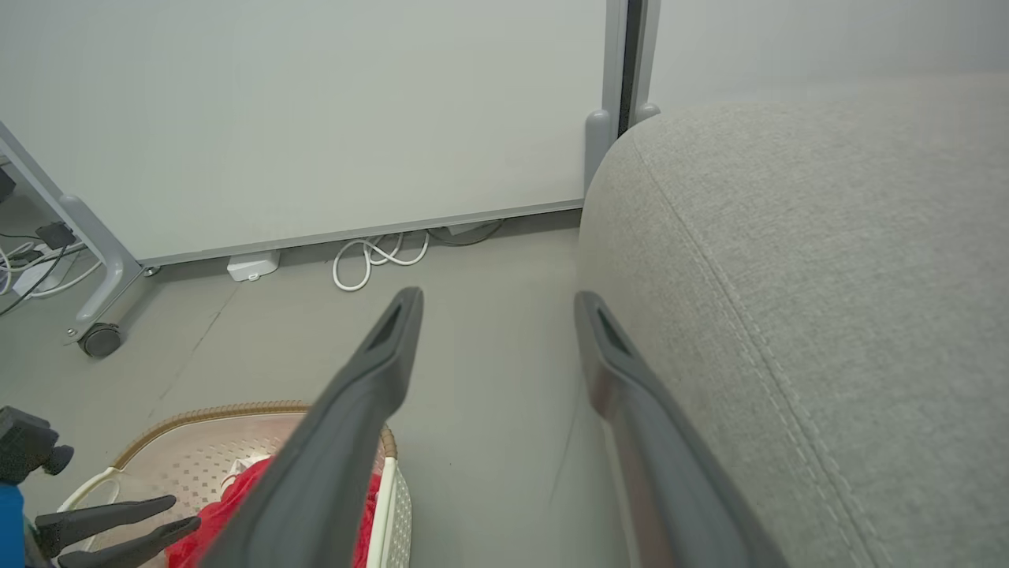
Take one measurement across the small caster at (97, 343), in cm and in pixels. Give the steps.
True span ≈ 6.5 cm
Opposite edges: (87, 354), (115, 326)
Apparent span = √((115 - 87)² + (354 - 326)²) = 40 px
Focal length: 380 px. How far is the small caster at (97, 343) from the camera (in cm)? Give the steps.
Depth = focal length · true span / apparent span = 380 · 6.5 / 40 = 61.8 cm
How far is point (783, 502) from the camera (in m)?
0.132
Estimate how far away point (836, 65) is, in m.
0.570
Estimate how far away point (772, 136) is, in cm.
25.2
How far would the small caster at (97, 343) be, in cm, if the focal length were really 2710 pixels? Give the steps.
Depth = focal length · true span / apparent span = 2710 · 6.5 / 40 = 440.4 cm
